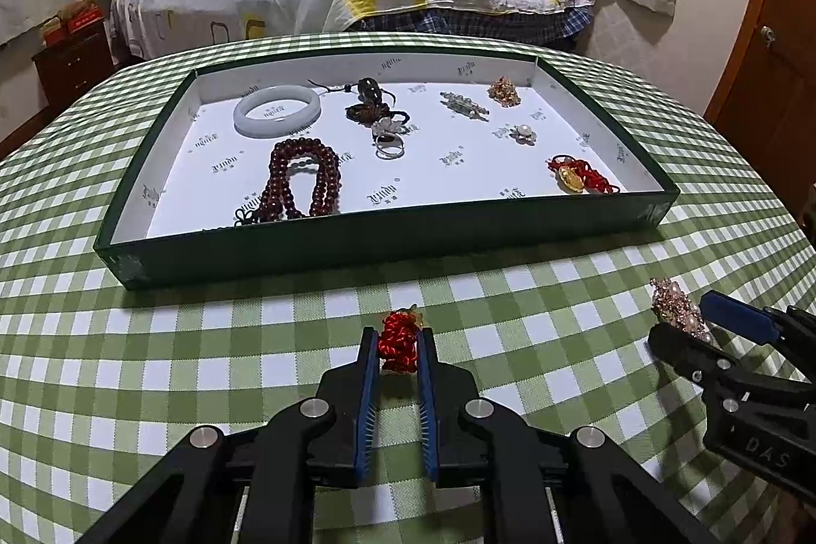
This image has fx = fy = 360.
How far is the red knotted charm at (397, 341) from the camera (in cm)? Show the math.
Actual size ≈ 2.3 cm
Opposite edges: (396, 372), (400, 309)
Size in pixels = √((400 - 396)² + (372 - 309)²) = 63 px
Depth = focal length · actual size / size in pixels = 360 · 2.3 / 63 = 13.1 cm
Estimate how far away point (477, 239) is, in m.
0.17
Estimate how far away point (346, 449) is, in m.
0.07
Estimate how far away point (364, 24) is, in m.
0.50
